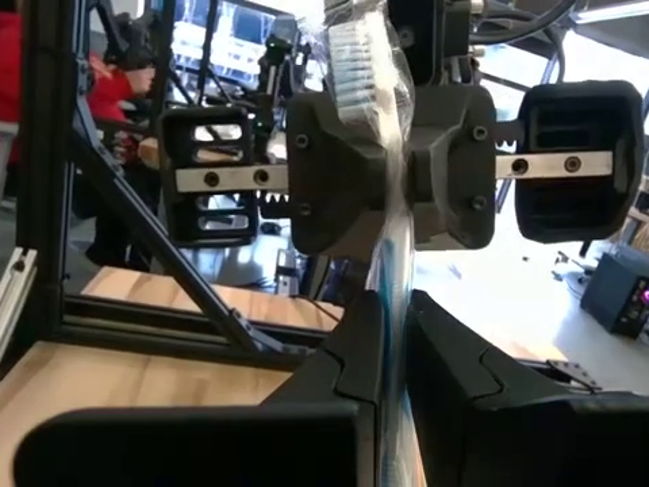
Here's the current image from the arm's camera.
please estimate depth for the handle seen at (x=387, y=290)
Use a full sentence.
The image puts the handle seen at (x=387, y=290) at a depth of 0.098 m.

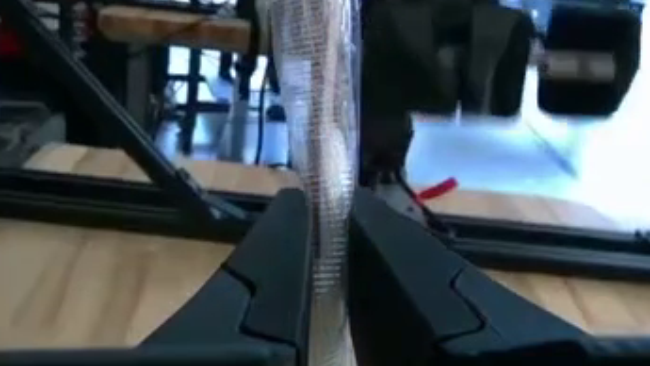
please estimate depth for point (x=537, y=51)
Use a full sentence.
The image puts point (x=537, y=51) at a depth of 0.306 m.

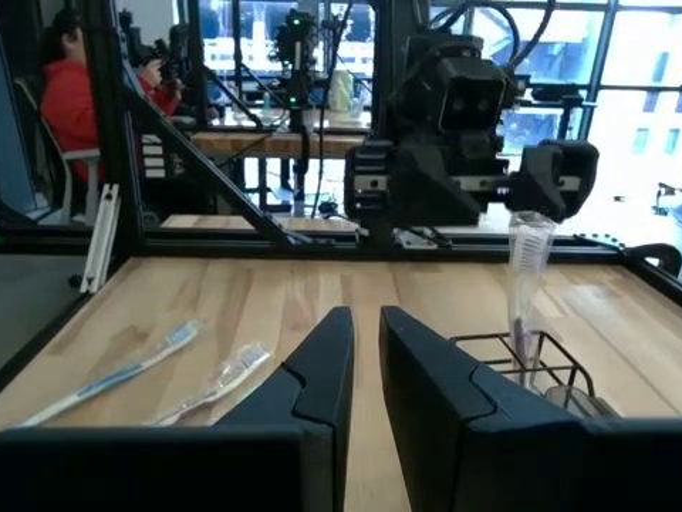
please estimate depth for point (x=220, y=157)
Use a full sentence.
The image puts point (x=220, y=157) at a depth of 1.580 m.

